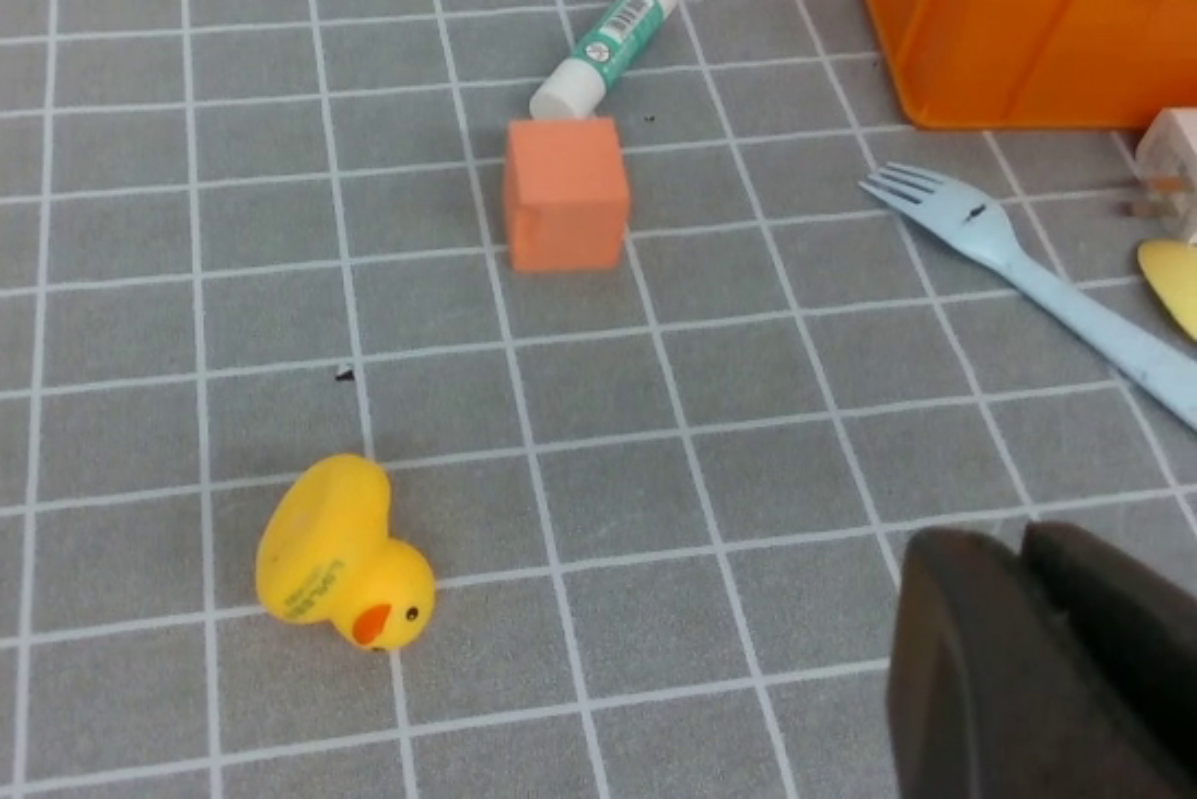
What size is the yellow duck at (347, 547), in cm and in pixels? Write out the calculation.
Actual size ≈ 4.7 cm
Edge pixels: (270, 520), (431, 577)
Apparent size = √((431 − 270)² + (577 − 520)²) = 171 px
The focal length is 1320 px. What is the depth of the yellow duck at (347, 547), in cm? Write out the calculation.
Depth = focal length × actual size ÷ apparent size = 1320 × 4.7 ÷ 171 = 36.3 cm
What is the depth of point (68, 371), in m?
0.42
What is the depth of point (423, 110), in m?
0.50
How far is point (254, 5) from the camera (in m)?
0.53
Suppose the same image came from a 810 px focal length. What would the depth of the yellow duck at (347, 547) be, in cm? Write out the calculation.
Depth = focal length × actual size ÷ apparent size = 810 × 4.7 ÷ 171 = 22.3 cm
